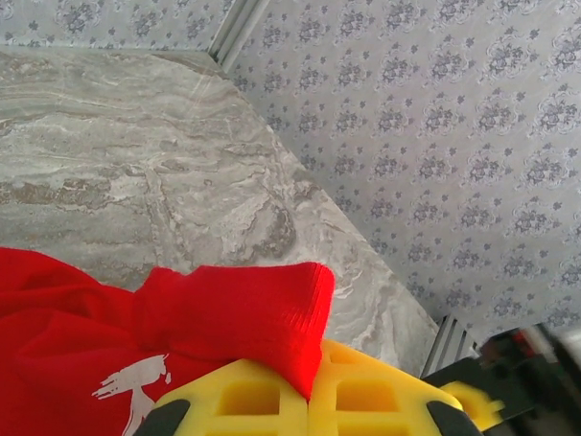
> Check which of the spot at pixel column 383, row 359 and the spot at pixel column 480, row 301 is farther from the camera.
the spot at pixel column 480, row 301
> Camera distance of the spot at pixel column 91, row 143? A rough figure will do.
approximately 0.48 m
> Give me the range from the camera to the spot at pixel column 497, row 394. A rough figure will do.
approximately 0.15 m
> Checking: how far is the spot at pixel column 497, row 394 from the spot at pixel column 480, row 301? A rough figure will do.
approximately 0.62 m
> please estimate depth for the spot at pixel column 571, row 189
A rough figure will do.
approximately 0.57 m
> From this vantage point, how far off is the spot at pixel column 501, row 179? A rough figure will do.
approximately 0.61 m
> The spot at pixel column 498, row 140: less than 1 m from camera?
yes
